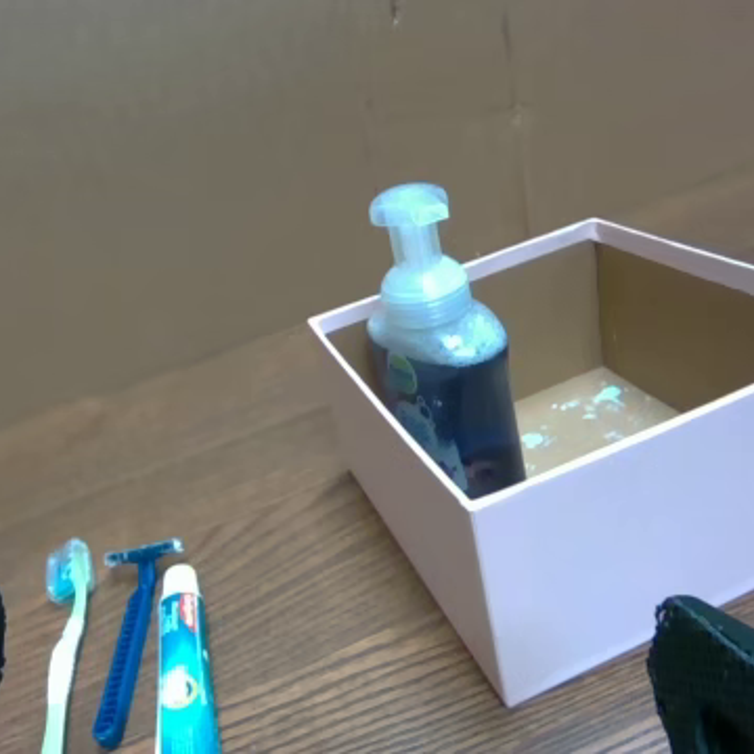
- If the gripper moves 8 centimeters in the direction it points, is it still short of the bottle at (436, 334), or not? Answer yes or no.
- yes
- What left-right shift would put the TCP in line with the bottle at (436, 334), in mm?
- right by 47 millimeters
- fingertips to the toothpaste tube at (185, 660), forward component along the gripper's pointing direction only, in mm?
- approximately 139 millimeters
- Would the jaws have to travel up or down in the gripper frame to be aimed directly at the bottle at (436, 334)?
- down
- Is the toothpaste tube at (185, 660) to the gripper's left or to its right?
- left
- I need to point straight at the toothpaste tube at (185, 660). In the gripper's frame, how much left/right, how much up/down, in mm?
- left by 61 millimeters, then down by 167 millimeters
